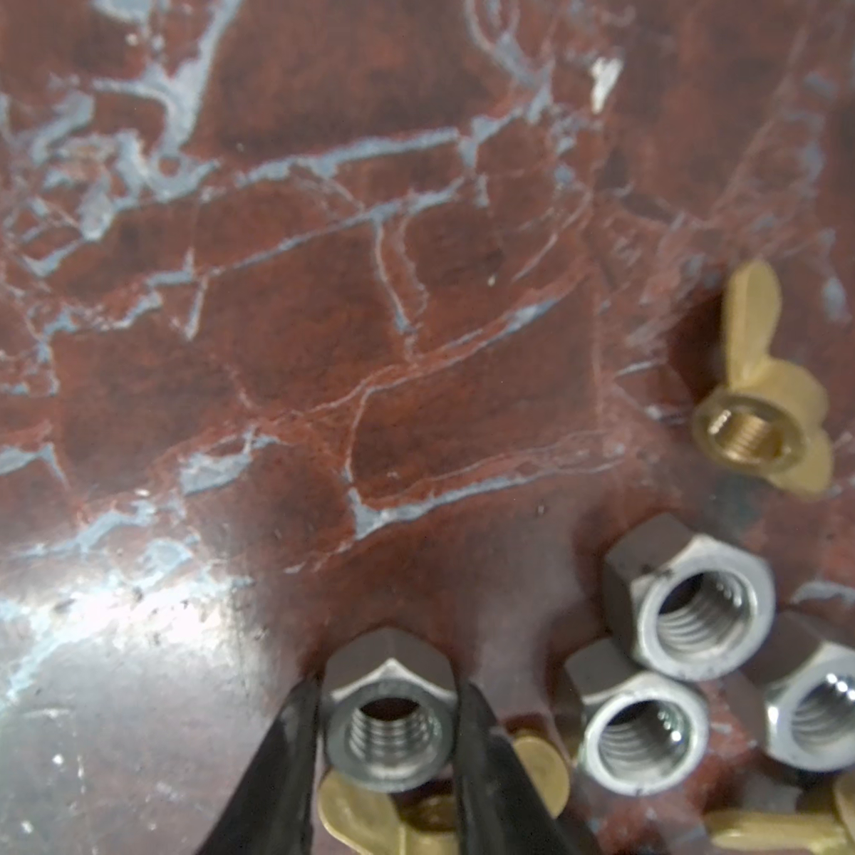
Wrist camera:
**Going by the image alone, is the adjacent nut at (389, 690) on the right or the left of the silver nut at (697, 598)?
[A] left
[B] right**
[A] left

**Does the width of the adjacent nut at (389, 690) exceed 0.01 metres?
[A] Yes
[B] No**
[A] Yes

